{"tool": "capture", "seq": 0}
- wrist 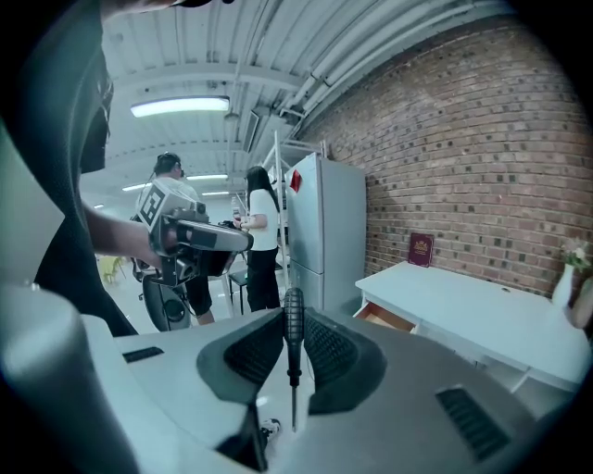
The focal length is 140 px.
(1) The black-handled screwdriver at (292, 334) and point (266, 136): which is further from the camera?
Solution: point (266, 136)
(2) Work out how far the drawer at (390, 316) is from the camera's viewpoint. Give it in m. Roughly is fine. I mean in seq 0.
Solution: 0.58
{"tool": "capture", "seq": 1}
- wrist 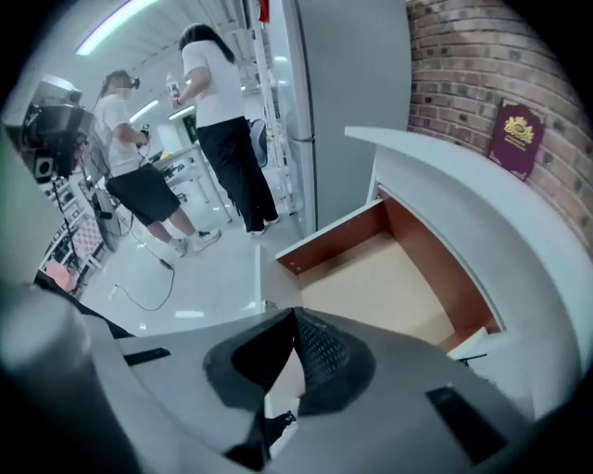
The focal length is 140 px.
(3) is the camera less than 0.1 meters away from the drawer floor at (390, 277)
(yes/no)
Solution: no
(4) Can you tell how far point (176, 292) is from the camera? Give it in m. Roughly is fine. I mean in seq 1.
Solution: 0.84
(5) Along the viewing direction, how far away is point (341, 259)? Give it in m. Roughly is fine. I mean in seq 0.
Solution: 1.05
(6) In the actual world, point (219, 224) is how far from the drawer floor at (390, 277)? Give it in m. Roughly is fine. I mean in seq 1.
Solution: 1.50
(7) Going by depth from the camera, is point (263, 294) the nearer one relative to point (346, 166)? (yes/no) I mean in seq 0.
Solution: no
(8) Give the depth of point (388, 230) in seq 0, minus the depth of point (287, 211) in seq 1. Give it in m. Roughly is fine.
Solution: -0.30
